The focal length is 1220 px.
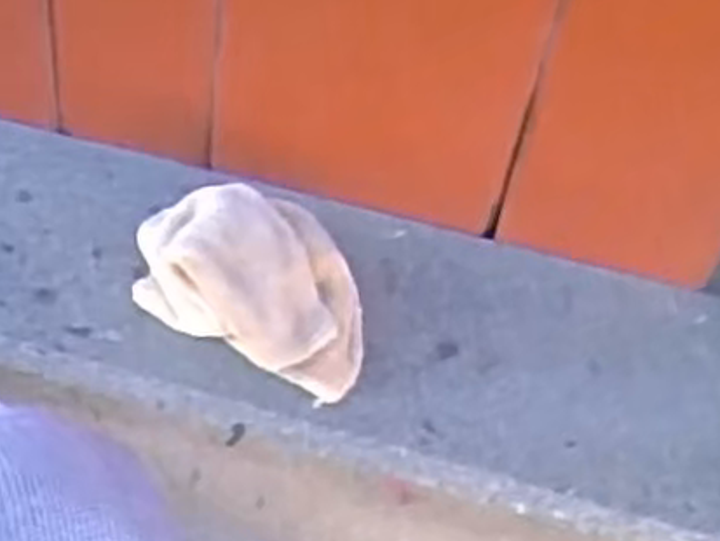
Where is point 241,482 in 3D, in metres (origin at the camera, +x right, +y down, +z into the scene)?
(-0.076, 0.135, 0.770)

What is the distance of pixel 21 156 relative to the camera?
87.1 cm

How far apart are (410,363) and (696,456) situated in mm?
181

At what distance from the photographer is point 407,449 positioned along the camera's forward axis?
0.738 meters

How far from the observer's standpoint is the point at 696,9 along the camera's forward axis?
0.709 metres

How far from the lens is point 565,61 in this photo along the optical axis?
0.754 m

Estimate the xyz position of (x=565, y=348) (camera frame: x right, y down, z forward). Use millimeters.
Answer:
(133, 51, 813)

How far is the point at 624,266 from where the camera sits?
2.822 feet

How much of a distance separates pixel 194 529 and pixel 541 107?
13.92 inches

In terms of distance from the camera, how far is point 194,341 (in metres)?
0.770

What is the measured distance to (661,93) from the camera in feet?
2.464

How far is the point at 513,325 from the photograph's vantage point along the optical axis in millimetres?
821

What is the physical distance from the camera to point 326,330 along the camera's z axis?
0.757 meters

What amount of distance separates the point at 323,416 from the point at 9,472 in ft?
1.405

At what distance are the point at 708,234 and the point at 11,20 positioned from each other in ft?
1.627

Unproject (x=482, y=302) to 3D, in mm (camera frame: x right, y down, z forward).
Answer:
(81, 22, 827)

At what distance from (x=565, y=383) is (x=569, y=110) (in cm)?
17.1

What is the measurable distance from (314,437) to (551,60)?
270 mm
